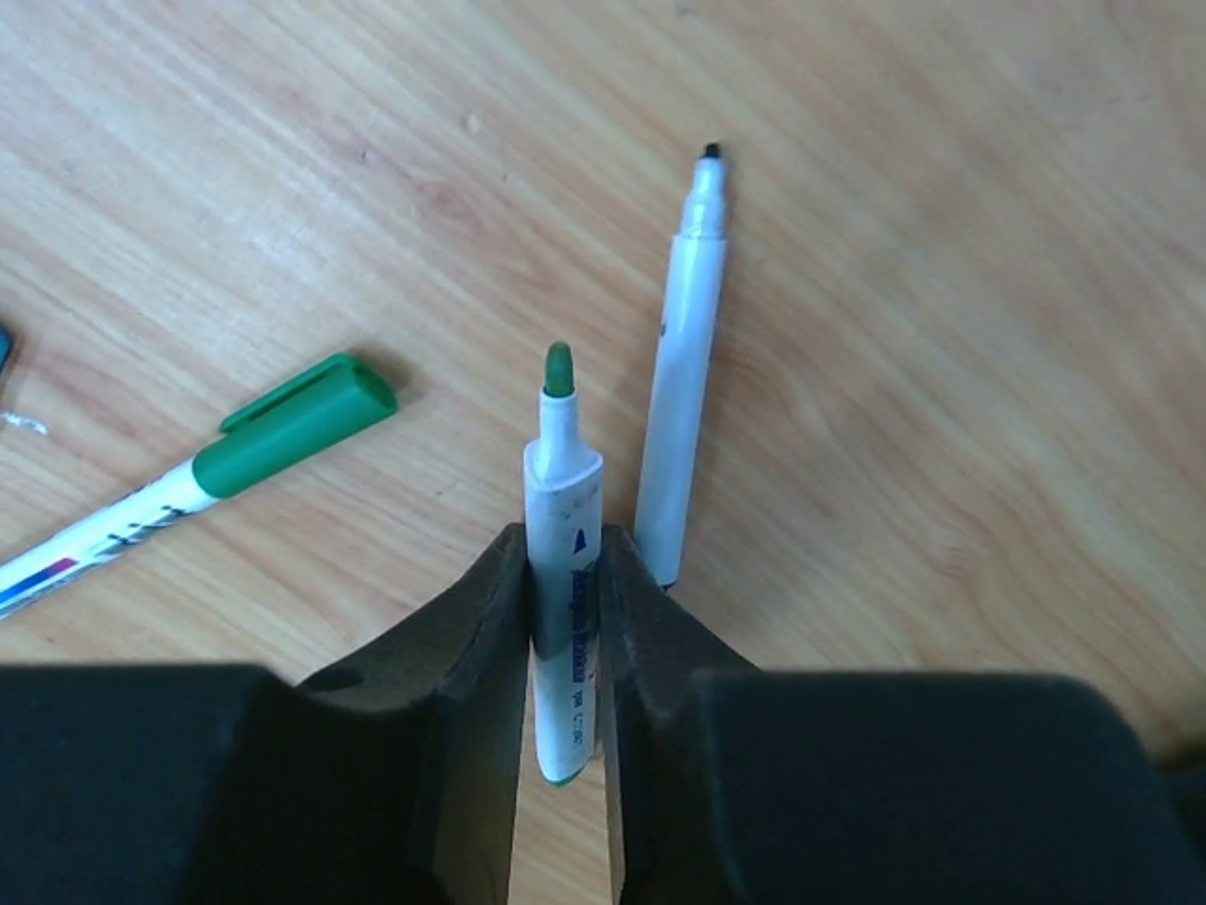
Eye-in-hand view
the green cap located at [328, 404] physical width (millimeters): 15
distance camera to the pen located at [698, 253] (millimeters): 123
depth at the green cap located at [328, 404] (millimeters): 132
